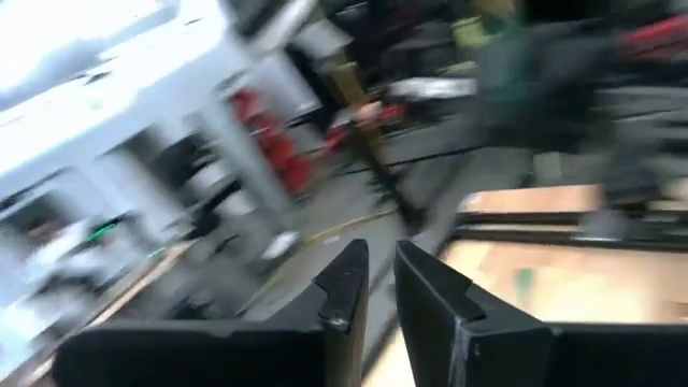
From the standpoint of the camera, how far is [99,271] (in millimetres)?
3061

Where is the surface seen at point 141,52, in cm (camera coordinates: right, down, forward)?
(-209.5, -147.6, 350.8)

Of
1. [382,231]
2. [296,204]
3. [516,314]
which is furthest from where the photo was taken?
[296,204]

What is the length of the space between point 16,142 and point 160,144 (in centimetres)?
111.7

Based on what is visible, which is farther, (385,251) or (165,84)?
(165,84)

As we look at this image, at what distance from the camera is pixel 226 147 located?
13.152 ft

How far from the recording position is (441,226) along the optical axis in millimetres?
2470

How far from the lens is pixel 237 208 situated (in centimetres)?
398.1

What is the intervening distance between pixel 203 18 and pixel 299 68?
119.2 cm

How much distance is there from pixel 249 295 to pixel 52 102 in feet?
8.306

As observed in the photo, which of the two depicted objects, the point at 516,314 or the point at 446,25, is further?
the point at 446,25

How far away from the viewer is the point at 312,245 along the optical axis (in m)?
3.515

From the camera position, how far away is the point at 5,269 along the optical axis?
8.986 feet

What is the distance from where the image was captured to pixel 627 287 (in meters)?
0.519

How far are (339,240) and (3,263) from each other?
2706mm

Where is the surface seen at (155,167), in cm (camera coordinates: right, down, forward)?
(-159.9, -25.0, 288.3)

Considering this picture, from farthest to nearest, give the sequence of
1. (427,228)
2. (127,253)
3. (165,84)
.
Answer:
(165,84)
(127,253)
(427,228)

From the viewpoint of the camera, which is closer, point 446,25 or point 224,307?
point 446,25

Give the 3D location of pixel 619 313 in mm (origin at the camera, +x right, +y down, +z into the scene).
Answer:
(394, 168, 497)

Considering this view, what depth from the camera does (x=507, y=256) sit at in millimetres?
707

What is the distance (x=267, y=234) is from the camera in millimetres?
4118

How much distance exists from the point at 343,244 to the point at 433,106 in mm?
1525

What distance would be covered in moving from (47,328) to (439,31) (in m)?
3.965
